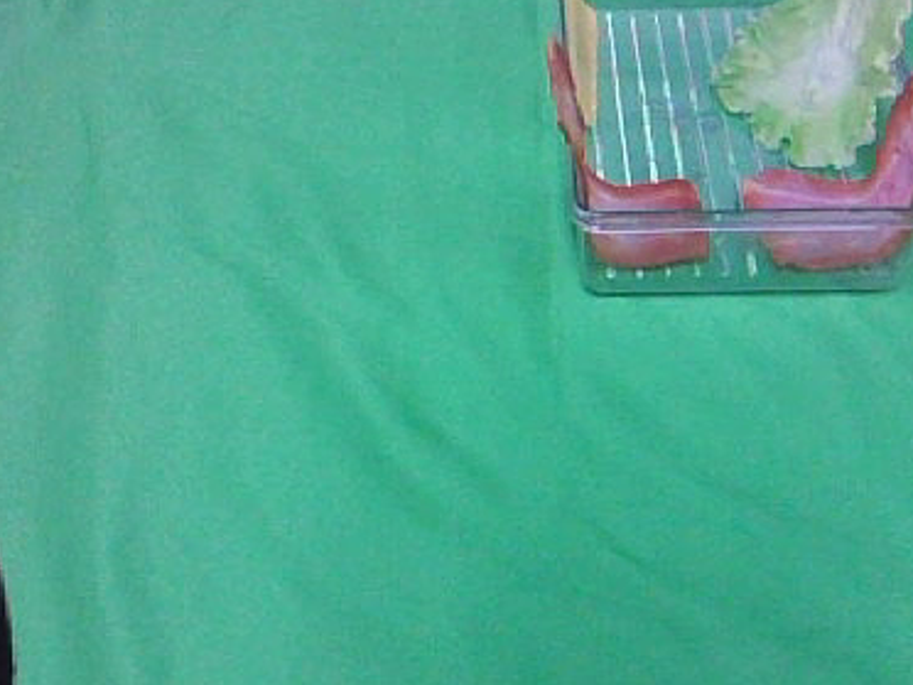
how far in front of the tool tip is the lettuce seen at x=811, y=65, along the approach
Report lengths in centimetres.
42.0
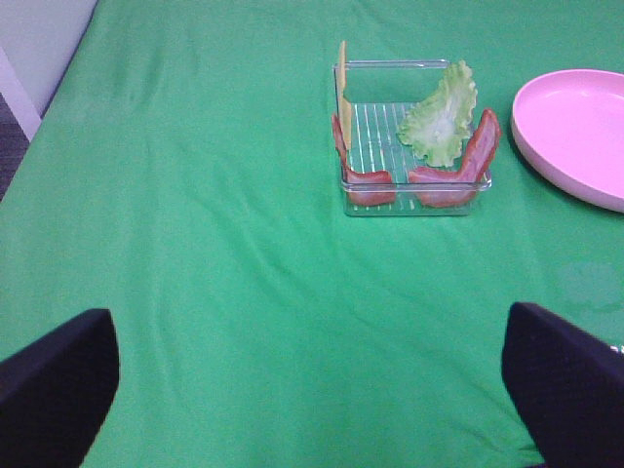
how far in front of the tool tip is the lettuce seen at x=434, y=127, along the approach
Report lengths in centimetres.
42.0
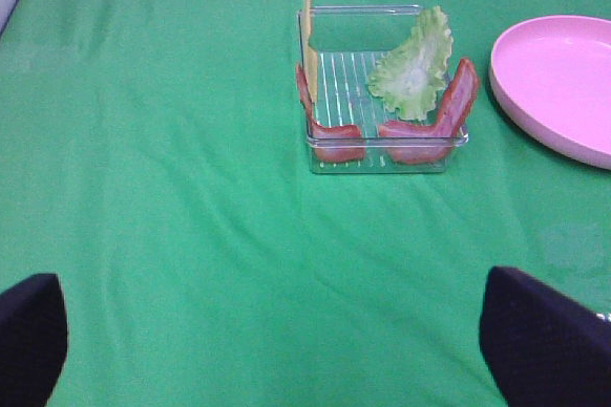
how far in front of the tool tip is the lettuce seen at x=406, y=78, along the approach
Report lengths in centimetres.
42.1
